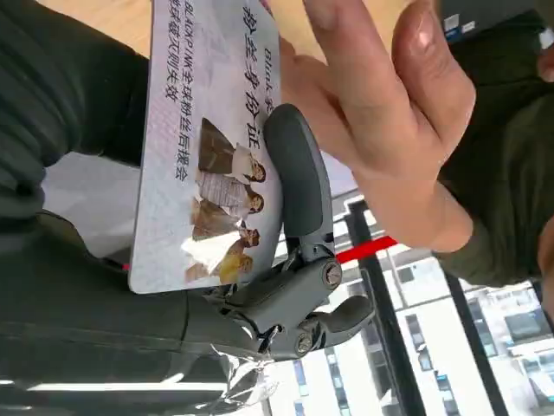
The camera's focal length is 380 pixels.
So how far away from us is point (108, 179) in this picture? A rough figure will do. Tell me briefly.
The camera is 2.2 m from point (108, 179).
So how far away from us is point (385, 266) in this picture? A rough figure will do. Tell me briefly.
The camera is 3.4 m from point (385, 266).
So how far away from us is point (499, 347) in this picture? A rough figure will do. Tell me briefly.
The camera is 2.8 m from point (499, 347).
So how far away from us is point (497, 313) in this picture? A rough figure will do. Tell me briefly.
The camera is 2.9 m from point (497, 313).
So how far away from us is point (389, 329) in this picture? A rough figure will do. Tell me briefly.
The camera is 3.2 m from point (389, 329).
